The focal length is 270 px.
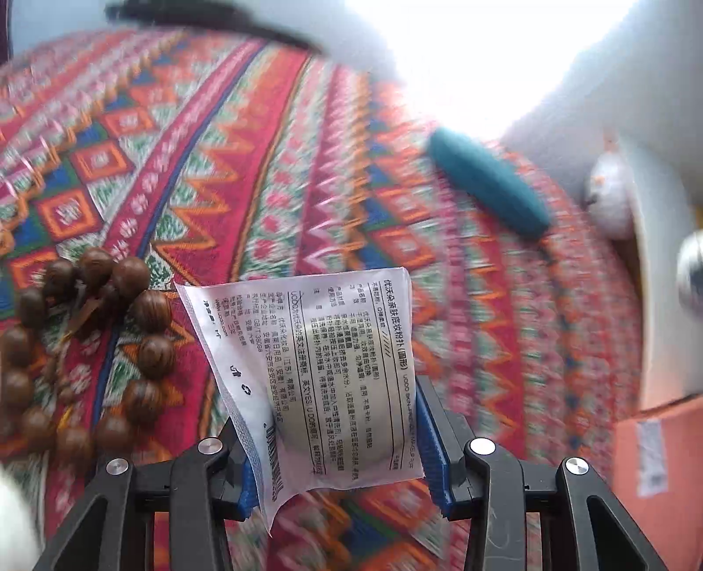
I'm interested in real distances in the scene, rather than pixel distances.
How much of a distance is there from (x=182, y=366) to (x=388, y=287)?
0.360ft

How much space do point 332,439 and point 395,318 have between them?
0.162ft

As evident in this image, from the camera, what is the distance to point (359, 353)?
3.67 inches

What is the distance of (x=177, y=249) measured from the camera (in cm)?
14.7

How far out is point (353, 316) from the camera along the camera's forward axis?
0.310 feet

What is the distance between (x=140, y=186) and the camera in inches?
5.87

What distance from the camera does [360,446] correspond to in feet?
0.307

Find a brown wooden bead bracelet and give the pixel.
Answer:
(84, 347)

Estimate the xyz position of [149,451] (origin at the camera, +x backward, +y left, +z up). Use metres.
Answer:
(-0.094, 0.100, -0.078)

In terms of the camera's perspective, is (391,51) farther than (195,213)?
Yes

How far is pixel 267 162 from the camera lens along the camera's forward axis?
0.674 feet

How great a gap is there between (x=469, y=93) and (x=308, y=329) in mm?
522

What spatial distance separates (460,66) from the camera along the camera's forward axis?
1.110ft

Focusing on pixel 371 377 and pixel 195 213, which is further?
pixel 195 213

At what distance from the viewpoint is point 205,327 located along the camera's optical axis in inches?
3.20

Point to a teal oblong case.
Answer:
(488,185)

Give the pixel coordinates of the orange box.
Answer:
(659, 483)

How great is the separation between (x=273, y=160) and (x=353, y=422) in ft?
0.674

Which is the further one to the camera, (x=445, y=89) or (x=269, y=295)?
(x=445, y=89)

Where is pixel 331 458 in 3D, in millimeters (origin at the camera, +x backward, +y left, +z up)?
(-93, 8, -63)
